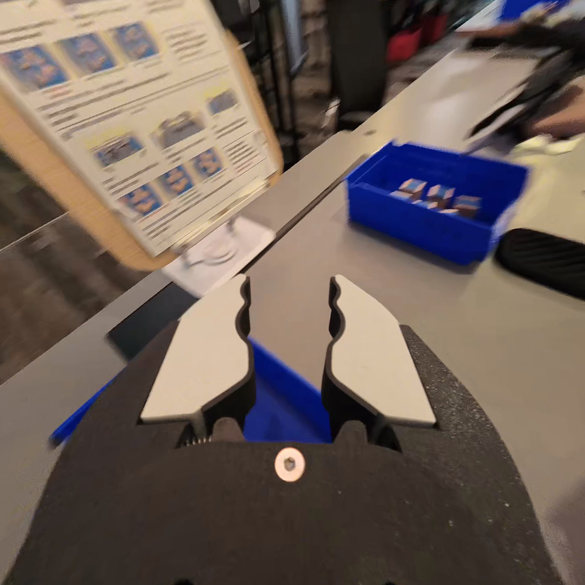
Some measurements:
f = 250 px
### What's the distance from my viewpoint to point column 344, row 88? Report lengths in m. Reply in plain English.
Depth: 1.215 m.

### How far from the camera would you say point column 221, row 128 is? Report lengths in m. Reply in plain English.
Estimated at 0.385 m.

### Is point column 368, row 297 more remote from the camera than point column 561, row 57? Reply YES or NO.
NO.

### Find the distance between point column 243, row 187 and the camera. Report lengths in m. Reply in plain English.
Somewhere near 0.430 m.

### From the camera, how far is point column 294, row 287? Report lengths in m. Reply in plain English.
The camera is 0.481 m from point column 294, row 287.

### What is the distance between the camera and point column 292, row 311? Report lengths in m. Reply in plain English.
Around 0.449 m.

### dist point column 344, row 88 to point column 294, row 287? Report lengths in m. Reply in plain English.
Just about 1.265 m.

